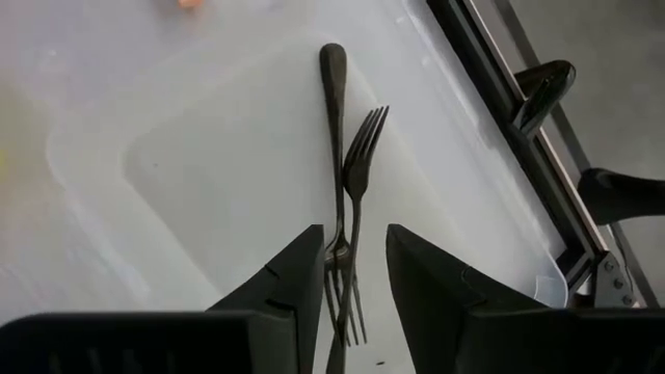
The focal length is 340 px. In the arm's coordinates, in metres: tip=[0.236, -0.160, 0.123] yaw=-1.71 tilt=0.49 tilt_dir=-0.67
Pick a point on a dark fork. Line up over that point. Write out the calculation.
Dark fork: at (364, 145)
Where the gripper would land: (298, 224)
Offset right in the image ≈ 0.048 m
Offset up in the image ≈ 0.057 m
Image right, in the arm's axes = (cos(yaw), sin(yaw)) = (cos(-1.71), sin(-1.71)) = (-0.139, -0.990)
Image up, in the arm's axes = (-sin(yaw), cos(yaw)) = (0.990, -0.139)
Move = offset right · image right + offset up · image up = 0.048 · (-0.139, -0.990) + 0.057 · (0.990, -0.139) = (0.050, -0.055) m
New position = tip + move = (0.236, -0.160) + (0.050, -0.055) = (0.286, -0.215) m
Length of the move = √(0.050² + (-0.055)²) = 0.074 m
Already lined up (within 0.02 m)? 0.074 ≥ 0.02, so no
